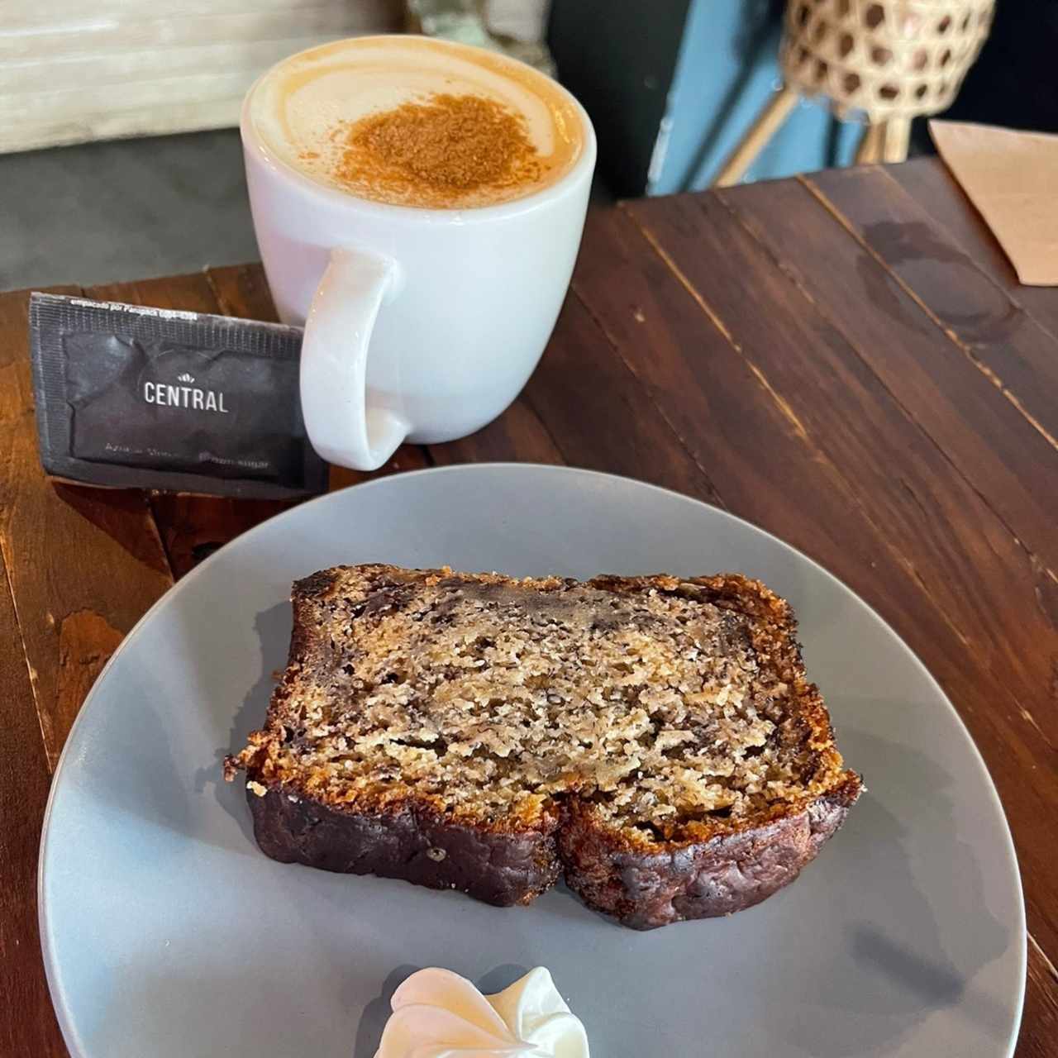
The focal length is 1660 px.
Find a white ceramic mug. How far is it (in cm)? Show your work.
Pixel: (412, 302)
Opposite edges: (279, 314), (569, 283)
Apparent size = sqrt((569 - 279)**2 + (314 - 283)**2) = 292 px
Actual size ~ 6.4 cm
Depth = focal length * actual size / apparent size = 1660 * 6.4 / 292 = 36.4 cm
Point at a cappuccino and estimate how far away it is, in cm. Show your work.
Pixel: (418, 123)
Opposite edges: (246, 104), (583, 139)
Apparent size = sqrt((583 - 246)**2 + (139 - 104)**2) = 339 px
Actual size ~ 7.8 cm
Depth = focal length * actual size / apparent size = 1660 * 7.8 / 339 = 38.2 cm
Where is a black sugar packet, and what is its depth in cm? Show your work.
Pixel: (169, 399)
Opposite edges: (34, 363), (326, 464)
Apparent size = sqrt((326 - 34)**2 + (464 - 363)**2) = 309 px
Actual size ~ 7.1 cm
Depth = focal length * actual size / apparent size = 1660 * 7.1 / 309 = 38.1 cm
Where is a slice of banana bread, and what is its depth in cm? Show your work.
Pixel: (548, 740)
Opposite edges: (268, 718), (855, 777)
Apparent size = sqrt((855 - 268)**2 + (777 - 718)**2) = 590 px
Actual size ~ 12.0 cm
Depth = focal length * actual size / apparent size = 1660 * 12.0 / 590 = 33.8 cm
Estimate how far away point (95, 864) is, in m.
0.314
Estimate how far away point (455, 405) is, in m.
0.400
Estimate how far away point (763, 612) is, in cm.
36.3
